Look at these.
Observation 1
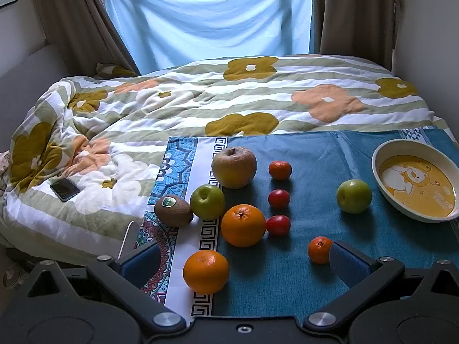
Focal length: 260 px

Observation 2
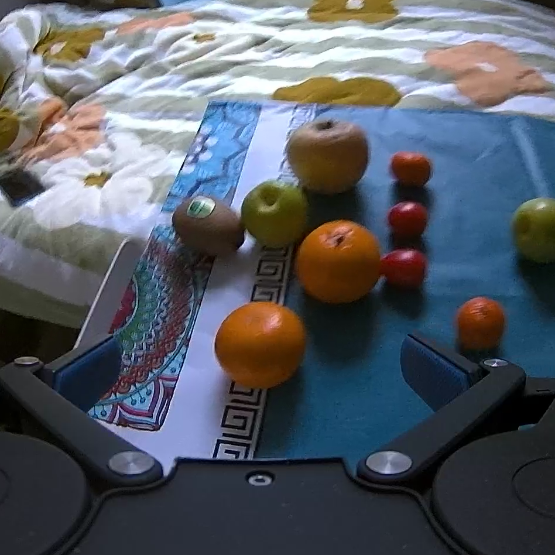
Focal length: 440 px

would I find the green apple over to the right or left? right
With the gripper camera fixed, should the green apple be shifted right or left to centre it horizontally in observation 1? left
